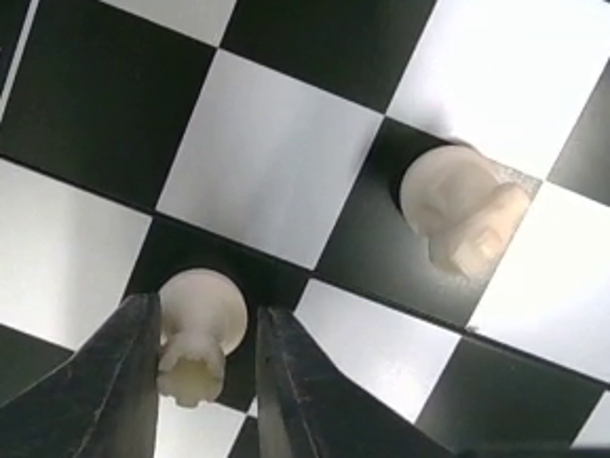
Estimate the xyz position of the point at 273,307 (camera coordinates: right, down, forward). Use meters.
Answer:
(-0.006, 0.013, 0.142)

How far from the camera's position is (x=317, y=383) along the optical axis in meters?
0.104

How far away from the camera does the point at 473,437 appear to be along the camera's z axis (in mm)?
169

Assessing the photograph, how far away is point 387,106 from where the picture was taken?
0.147m

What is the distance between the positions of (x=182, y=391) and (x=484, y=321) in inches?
2.45

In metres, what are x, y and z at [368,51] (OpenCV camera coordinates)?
(0.011, -0.030, 0.144)

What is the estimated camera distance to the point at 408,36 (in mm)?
143

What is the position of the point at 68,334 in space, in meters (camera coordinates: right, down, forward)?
(-0.046, 0.020, 0.157)

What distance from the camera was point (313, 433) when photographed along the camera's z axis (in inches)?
3.41

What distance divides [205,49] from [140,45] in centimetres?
1.1

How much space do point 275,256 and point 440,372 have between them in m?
0.040

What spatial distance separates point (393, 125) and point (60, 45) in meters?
0.060

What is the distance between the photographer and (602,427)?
0.170 metres

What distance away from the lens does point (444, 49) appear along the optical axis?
0.474 feet

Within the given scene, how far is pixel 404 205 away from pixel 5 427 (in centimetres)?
8.4

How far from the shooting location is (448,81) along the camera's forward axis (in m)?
0.146

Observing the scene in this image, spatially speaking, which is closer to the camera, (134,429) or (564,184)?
(134,429)

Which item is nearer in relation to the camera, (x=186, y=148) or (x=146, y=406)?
(x=146, y=406)

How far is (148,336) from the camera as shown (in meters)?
0.127
